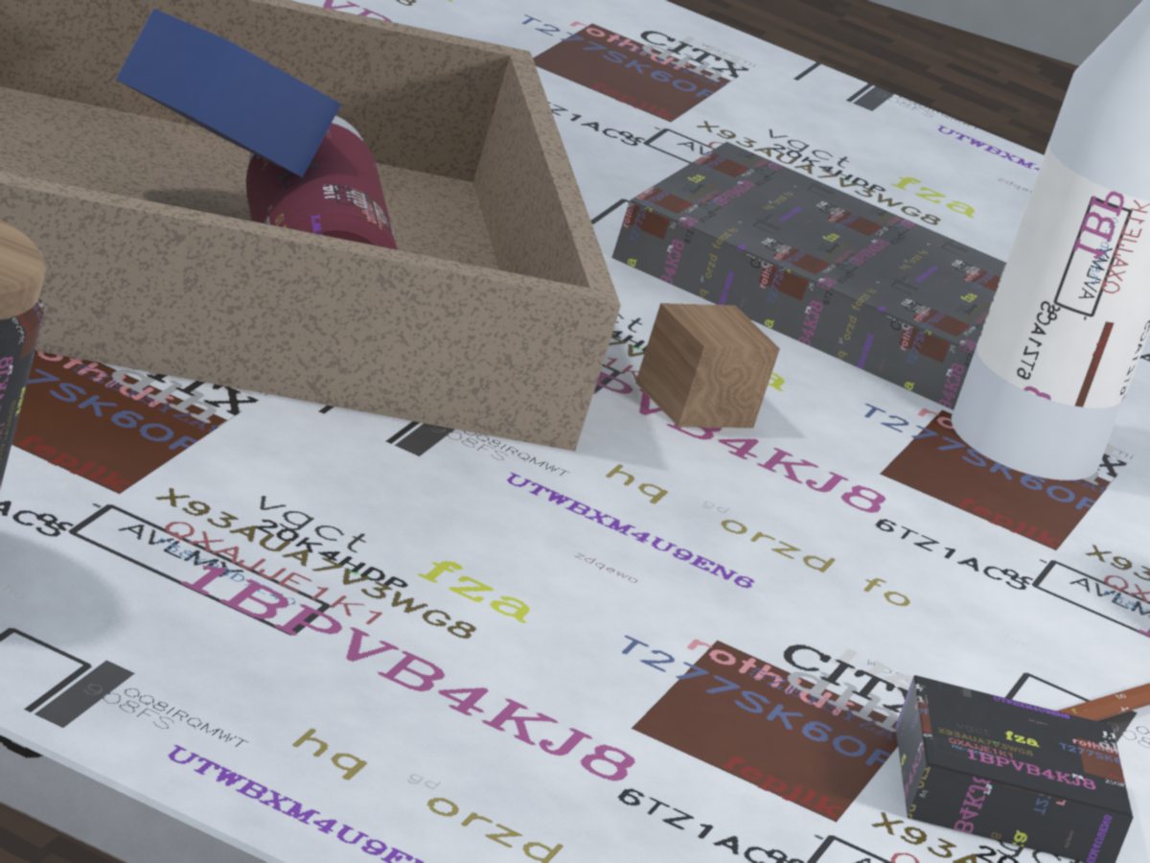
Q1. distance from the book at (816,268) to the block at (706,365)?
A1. approximately 0.17 m

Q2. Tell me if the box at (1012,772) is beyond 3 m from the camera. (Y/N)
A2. N

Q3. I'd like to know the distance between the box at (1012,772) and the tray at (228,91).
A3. approximately 0.49 m

